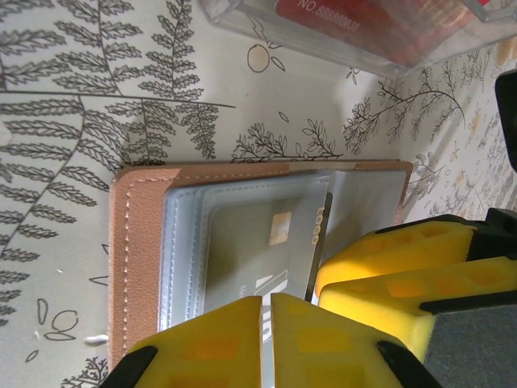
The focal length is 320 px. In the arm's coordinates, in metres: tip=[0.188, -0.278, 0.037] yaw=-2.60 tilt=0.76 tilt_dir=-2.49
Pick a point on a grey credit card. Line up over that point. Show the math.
Grey credit card: pixel (250, 234)
Where the gripper would land: (230, 283)
Offset right in the picture ~ 0.009 m
Offset up in the picture ~ 0.015 m
Picture right, in the arm's axes = (cos(yaw), sin(yaw)) = (cos(-2.60), sin(-2.60)) = (-0.857, -0.516)
Picture up, in the arm's axes = (-sin(yaw), cos(yaw)) = (0.516, -0.857)
Move = offset right * picture right + offset up * picture up = 0.009 * (-0.857, -0.516) + 0.015 * (0.516, -0.857) = (0.000, -0.017) m
Target = tip + move = (0.188, -0.278) + (0.000, -0.017) = (0.188, -0.295) m
Length of the move = sqrt(0.000**2 + (-0.017)**2) = 0.017 m
Lined up before moving (within 0.02 m)? 0.017 < 0.02, so yes
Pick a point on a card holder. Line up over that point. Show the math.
Card holder: pixel (133, 242)
Where the gripper would land: (230, 283)
Offset right in the picture ~ -0.028 m
Offset up in the picture ~ 0.026 m
Picture right, in the arm's axes = (cos(yaw), sin(yaw)) = (cos(-2.60), sin(-2.60)) = (-0.857, -0.516)
Picture up, in the arm's axes = (-sin(yaw), cos(yaw)) = (0.516, -0.857)
Move = offset right * picture right + offset up * picture up = -0.028 * (-0.857, -0.516) + 0.026 * (0.516, -0.857) = (0.037, -0.008) m
Target = tip + move = (0.188, -0.278) + (0.037, -0.008) = (0.225, -0.286) m
Length of the move = sqrt(0.037**2 + (-0.008)**2) = 0.038 m
Lined up before moving (within 0.02 m)? 0.038 >= 0.02, so no
